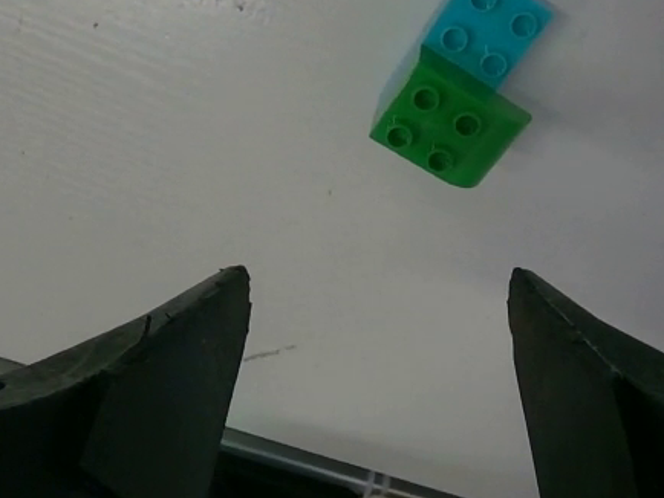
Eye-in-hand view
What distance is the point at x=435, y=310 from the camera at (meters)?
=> It's about 0.295 m away.
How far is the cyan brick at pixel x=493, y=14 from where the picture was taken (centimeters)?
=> 18.8 cm or so.
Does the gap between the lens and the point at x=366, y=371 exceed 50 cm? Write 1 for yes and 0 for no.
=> 0
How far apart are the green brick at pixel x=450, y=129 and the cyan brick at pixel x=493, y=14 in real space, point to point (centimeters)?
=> I'd say 4.0 cm.
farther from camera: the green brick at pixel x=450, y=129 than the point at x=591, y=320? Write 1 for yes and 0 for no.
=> 1
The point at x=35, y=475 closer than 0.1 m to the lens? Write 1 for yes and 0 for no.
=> 1
